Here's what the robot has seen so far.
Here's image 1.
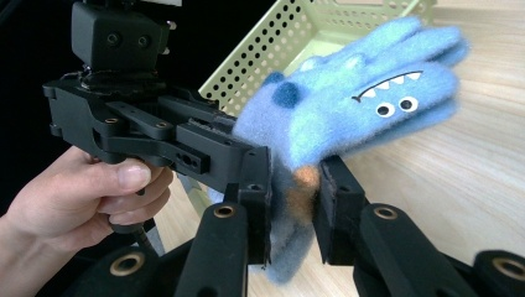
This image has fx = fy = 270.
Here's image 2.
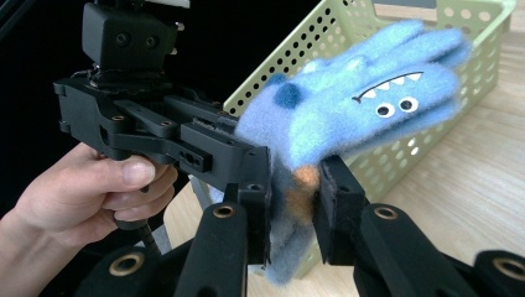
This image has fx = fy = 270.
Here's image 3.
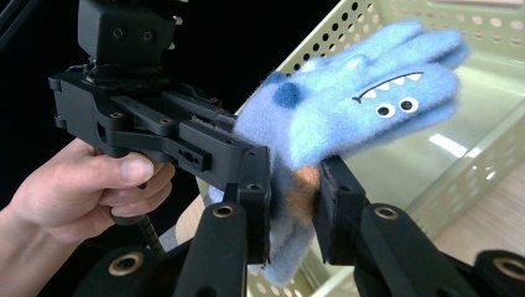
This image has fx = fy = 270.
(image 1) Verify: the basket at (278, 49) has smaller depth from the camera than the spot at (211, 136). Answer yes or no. No.
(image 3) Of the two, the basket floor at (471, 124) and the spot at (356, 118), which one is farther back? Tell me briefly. My answer is the basket floor at (471, 124).
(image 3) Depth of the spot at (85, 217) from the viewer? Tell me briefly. Somewhere near 19.1 cm.
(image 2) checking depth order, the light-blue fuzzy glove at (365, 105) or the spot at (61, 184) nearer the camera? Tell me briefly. The light-blue fuzzy glove at (365, 105) is in front.
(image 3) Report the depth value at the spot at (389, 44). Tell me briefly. I'd estimate 9.7 cm.
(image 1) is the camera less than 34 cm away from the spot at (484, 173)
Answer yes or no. Yes.
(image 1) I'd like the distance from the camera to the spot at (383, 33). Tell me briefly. Somewhere near 10.0 cm.
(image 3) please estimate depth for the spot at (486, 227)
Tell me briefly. About 18.7 cm from the camera.
